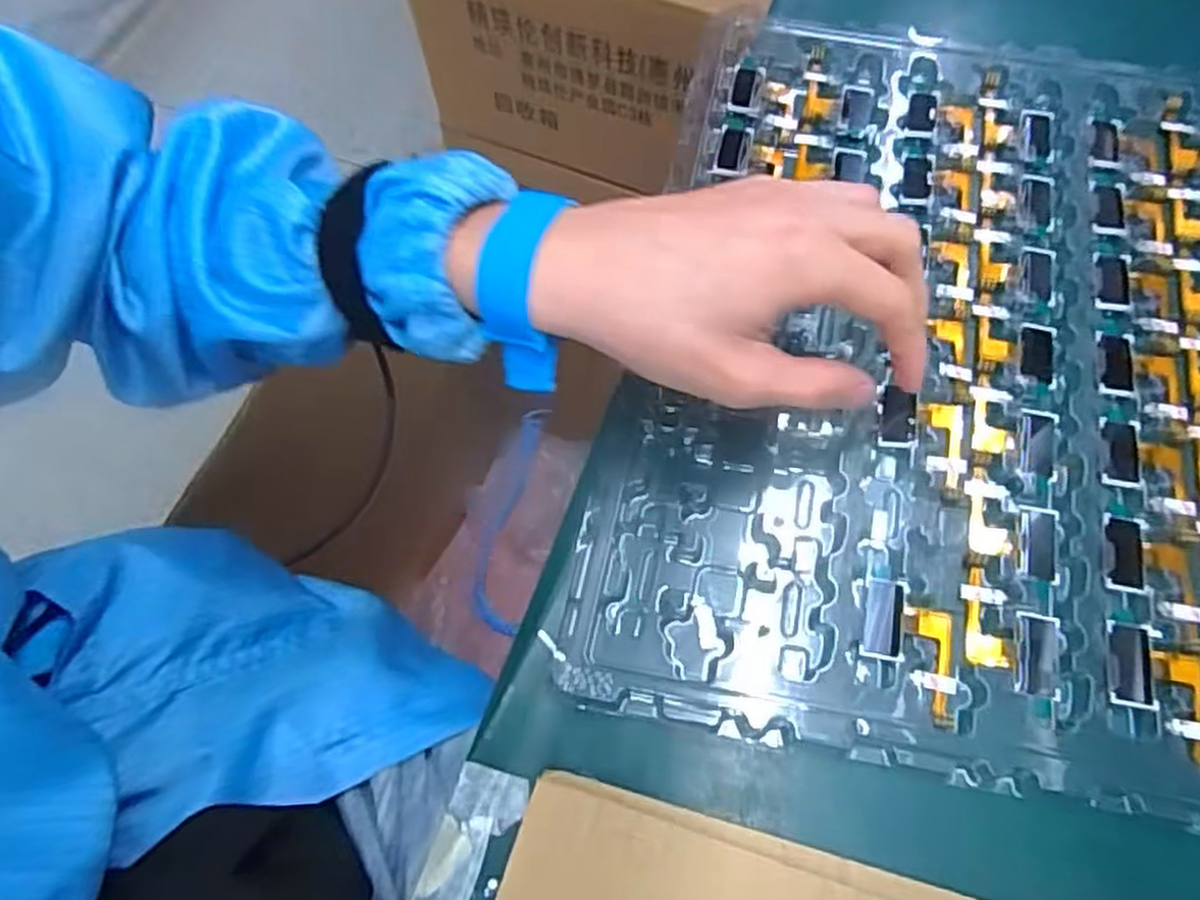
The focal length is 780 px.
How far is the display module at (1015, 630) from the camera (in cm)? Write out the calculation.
Edge pixels: (970, 563), (1050, 696)
Real size ≈ 6.1 cm
Size in the image = √((1050 − 970)² + (696 − 563)²) = 155 px
Distance from the camera = focal length × real size / size in the image = 780 × 6.1 / 155 = 30.7 cm
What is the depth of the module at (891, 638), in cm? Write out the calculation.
Edge pixels: (870, 581), (950, 727)
Real size ≈ 6.4 cm
Size in the image = √((950 − 870)² + (727 − 581)²) = 166 px
Distance from the camera = focal length × real size / size in the image = 780 × 6.4 / 166 = 30.1 cm
